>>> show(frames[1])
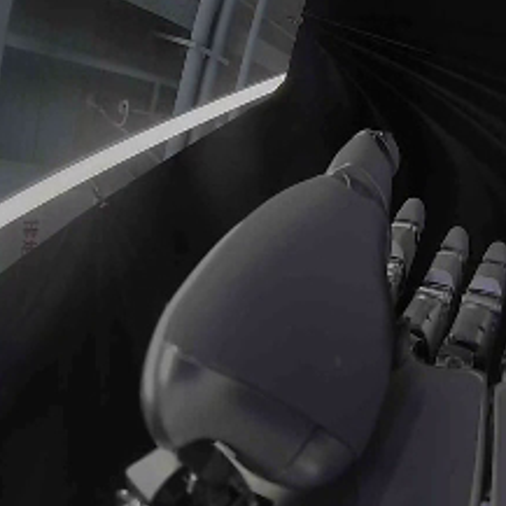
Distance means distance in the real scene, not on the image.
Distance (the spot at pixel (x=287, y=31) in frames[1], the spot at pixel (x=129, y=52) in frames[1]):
155.2 centimetres
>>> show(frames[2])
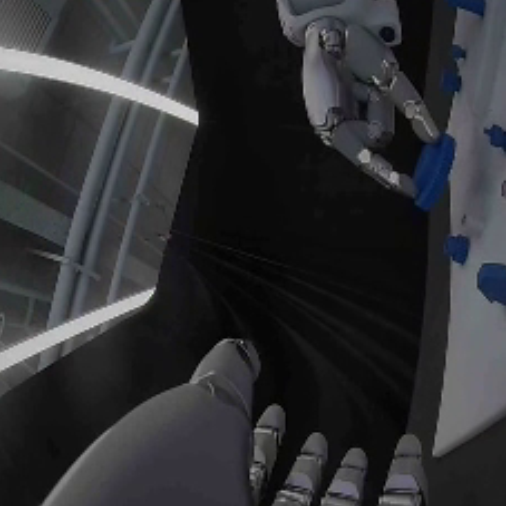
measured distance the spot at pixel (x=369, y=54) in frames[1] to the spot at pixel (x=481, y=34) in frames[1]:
43.9 centimetres
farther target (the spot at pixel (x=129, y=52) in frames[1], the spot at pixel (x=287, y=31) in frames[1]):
the spot at pixel (x=287, y=31) in frames[1]
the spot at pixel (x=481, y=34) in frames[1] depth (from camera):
80.2 centimetres
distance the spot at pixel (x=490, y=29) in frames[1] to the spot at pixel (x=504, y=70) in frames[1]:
13.6 centimetres
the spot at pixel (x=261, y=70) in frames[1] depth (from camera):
277.2 centimetres
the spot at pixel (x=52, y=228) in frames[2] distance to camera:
204.4 centimetres
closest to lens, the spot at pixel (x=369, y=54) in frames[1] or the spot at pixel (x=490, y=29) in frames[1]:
the spot at pixel (x=490, y=29) in frames[1]
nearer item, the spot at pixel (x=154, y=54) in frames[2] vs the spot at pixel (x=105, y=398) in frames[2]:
the spot at pixel (x=105, y=398) in frames[2]
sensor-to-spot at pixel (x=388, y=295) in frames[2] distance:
111.5 centimetres
